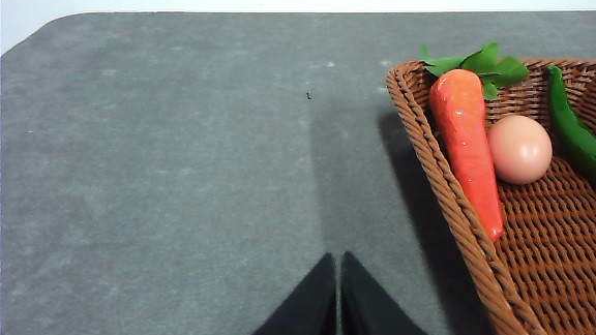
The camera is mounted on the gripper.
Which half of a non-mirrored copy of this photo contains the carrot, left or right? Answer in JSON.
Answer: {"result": "right"}
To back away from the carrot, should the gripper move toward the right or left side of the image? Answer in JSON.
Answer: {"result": "left"}
